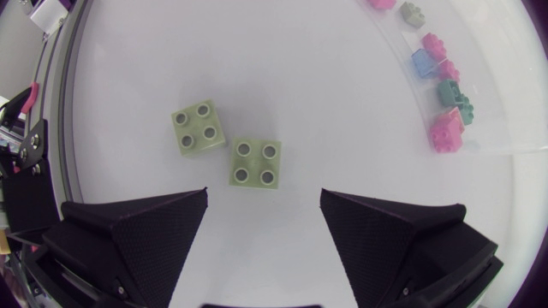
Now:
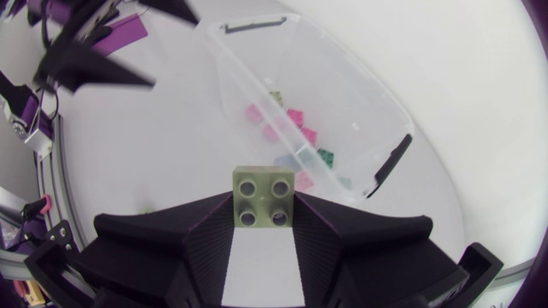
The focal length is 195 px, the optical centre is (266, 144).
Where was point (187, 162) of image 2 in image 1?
[302, 40]
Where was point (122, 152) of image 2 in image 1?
[176, 12]
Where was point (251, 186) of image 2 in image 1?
moved
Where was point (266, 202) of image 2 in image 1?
moved
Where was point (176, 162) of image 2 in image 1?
[282, 34]
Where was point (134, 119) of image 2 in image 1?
out of view
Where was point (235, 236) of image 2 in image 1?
[368, 189]
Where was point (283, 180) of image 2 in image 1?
moved
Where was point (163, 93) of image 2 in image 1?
out of view
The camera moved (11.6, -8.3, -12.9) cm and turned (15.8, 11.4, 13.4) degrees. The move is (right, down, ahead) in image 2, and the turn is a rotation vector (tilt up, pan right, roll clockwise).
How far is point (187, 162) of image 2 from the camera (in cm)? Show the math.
Same point in image 1: (302, 40)
Lens distortion: too large to triangulate
Estimated depth ≈ 31.2 cm
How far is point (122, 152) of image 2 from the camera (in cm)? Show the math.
Same point in image 1: (176, 12)
Lens distortion: too large to triangulate
Estimated depth ≈ 29.0 cm
